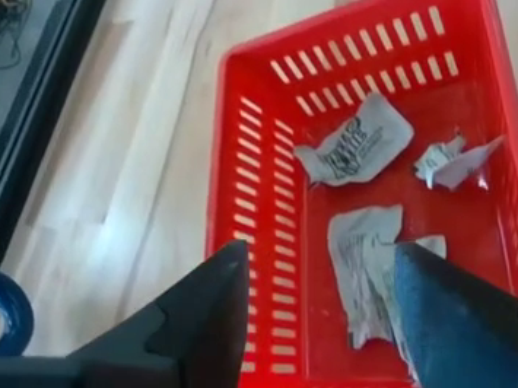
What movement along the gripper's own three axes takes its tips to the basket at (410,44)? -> right 43 mm / up 41 mm / forward 105 mm
